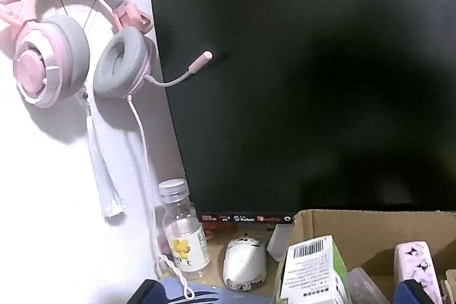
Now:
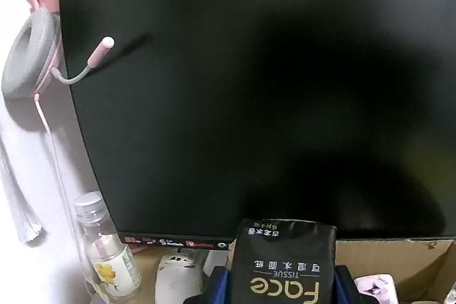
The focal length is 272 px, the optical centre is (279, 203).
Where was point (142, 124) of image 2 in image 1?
[227, 119]
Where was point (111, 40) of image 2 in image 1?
[209, 53]
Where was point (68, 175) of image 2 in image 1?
[145, 170]
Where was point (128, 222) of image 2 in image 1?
[206, 203]
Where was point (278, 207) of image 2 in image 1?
[333, 183]
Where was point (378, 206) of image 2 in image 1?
[412, 182]
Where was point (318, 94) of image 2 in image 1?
[359, 94]
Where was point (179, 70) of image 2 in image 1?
[257, 79]
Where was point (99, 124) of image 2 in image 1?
[190, 119]
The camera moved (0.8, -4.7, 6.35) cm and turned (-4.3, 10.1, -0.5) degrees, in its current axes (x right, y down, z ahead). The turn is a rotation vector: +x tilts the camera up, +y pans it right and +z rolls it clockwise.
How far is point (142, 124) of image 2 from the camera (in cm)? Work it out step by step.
Same point in image 1: (227, 119)
Lens distortion: too large to triangulate
Depth by eye ≈ 19.1 cm
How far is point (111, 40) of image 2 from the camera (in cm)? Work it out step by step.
Same point in image 1: (209, 53)
Lens distortion: too large to triangulate
Depth by eye ≈ 12.4 cm
